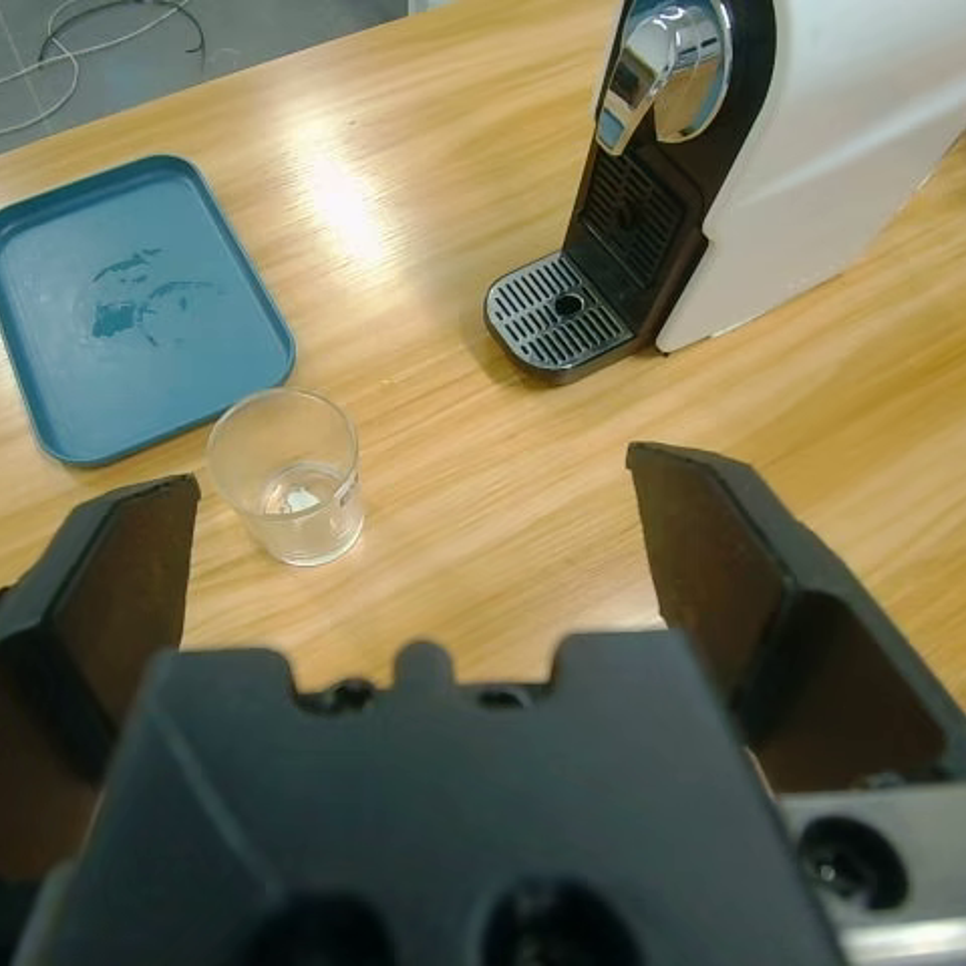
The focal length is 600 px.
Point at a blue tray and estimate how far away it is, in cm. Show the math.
Pixel: (141, 323)
Endpoints: (9, 352), (249, 262)
Span in pixels = sqrt((249 - 9)^2 + (352 - 262)^2) = 256 px
Real span ≈ 17.1 cm
Distance = focal length * real span / span in pixels = 600 * 17.1 / 256 = 40.1 cm
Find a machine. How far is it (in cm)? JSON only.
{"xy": [767, 129], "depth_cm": 25.0}
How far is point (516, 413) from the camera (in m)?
0.390
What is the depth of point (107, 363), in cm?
40.1
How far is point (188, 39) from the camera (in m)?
1.695
